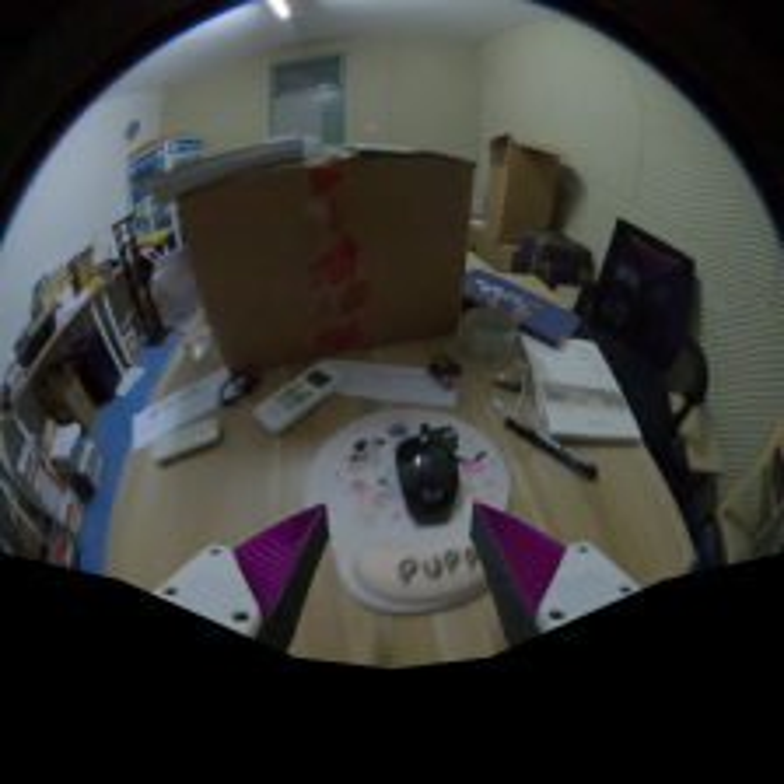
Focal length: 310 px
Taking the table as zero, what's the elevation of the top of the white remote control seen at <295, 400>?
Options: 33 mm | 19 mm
19 mm
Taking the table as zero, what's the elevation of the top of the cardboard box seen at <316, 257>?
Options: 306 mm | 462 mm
306 mm
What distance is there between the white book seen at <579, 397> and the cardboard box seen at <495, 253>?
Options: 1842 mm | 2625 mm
1842 mm
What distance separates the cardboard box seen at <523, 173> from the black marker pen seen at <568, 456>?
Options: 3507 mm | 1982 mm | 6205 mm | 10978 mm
1982 mm
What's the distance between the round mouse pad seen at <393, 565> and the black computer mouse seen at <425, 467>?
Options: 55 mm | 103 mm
103 mm
